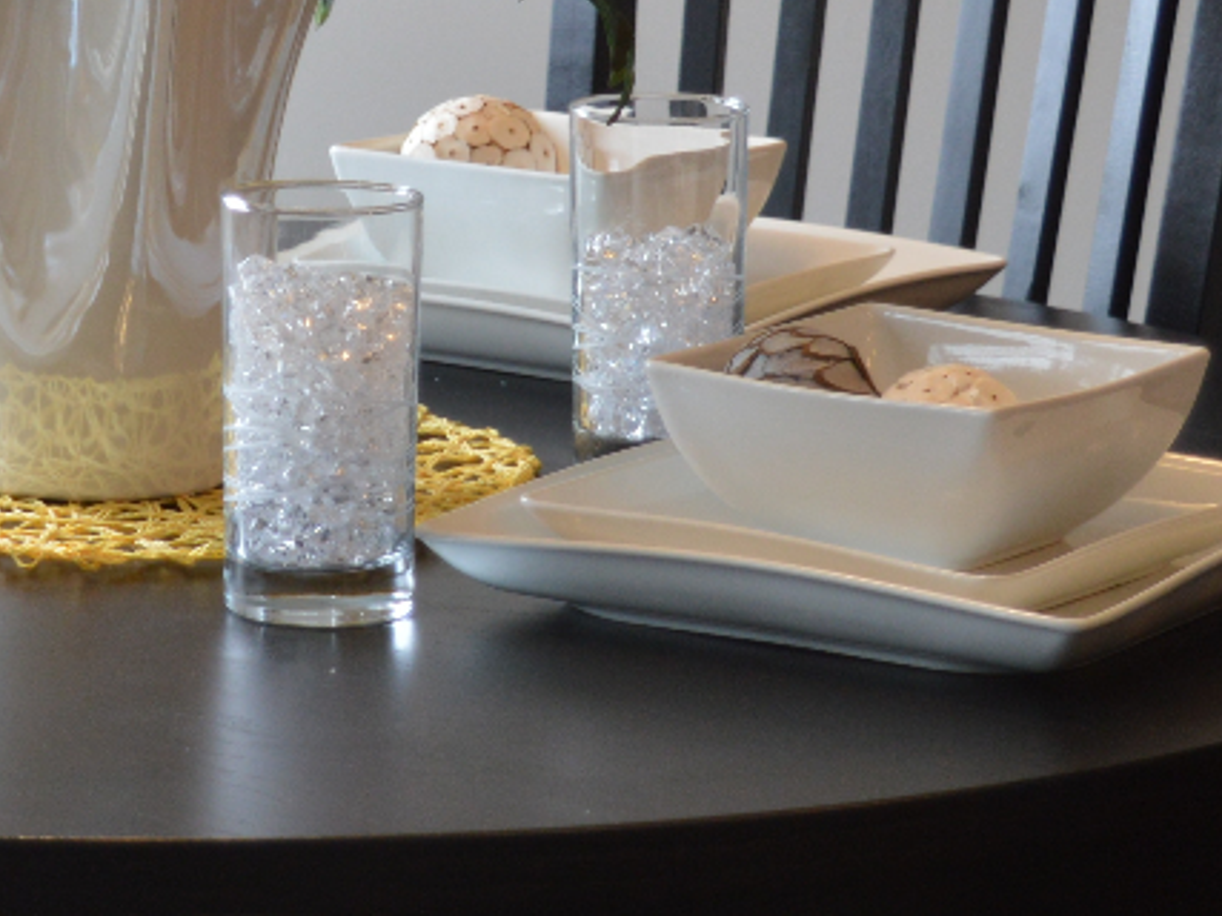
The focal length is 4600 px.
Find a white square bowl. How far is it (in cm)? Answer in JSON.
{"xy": [931, 442], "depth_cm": 153.2}
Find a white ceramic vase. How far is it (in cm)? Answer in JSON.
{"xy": [81, 115], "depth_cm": 172.5}
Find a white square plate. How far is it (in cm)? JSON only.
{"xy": [868, 602], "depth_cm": 152.7}
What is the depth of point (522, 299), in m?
1.965
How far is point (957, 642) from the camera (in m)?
1.520
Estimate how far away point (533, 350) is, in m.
1.959
